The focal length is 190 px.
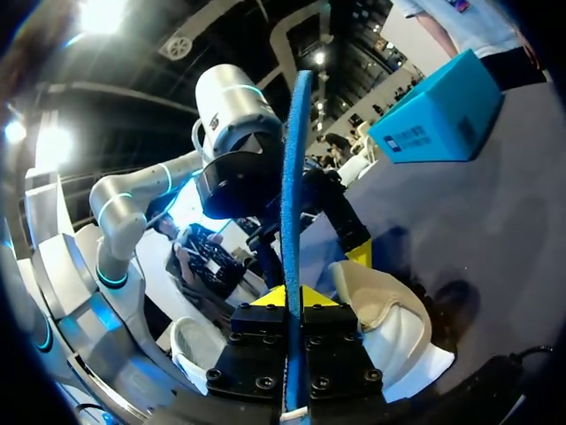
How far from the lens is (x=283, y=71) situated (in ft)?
17.037

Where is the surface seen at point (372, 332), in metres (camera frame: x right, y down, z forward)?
(0.040, 0.060, 0.078)

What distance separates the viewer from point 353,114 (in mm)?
6381

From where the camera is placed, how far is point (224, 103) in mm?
188

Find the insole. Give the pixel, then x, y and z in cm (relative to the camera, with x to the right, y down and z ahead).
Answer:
(292, 177), at (-0.1, -1.8, 8.1)

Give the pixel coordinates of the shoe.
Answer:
(380, 310)

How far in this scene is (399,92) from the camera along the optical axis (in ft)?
16.311

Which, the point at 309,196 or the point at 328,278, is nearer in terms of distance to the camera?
the point at 309,196

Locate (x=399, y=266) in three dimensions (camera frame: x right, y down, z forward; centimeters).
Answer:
(14.0, 6.7, 21.8)

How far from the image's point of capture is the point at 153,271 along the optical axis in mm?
2312

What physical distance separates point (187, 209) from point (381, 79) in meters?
7.766

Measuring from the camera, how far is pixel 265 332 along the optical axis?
0.072m

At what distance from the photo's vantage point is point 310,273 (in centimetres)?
44.1

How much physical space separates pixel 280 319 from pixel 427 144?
41.2 centimetres

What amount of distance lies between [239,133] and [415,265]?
0.860 feet

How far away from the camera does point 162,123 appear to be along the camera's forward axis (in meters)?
3.665

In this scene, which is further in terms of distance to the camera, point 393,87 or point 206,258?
point 393,87

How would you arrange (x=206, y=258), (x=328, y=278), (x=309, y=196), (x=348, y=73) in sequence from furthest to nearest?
(x=348, y=73), (x=206, y=258), (x=328, y=278), (x=309, y=196)

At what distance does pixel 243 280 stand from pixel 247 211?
1.479 m
